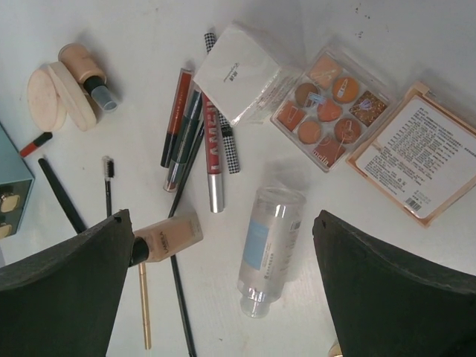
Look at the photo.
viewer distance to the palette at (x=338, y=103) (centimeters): 23.2
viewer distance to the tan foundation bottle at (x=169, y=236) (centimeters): 30.8
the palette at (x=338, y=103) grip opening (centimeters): 7.2
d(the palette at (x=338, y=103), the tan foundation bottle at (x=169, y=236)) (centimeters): 19.0
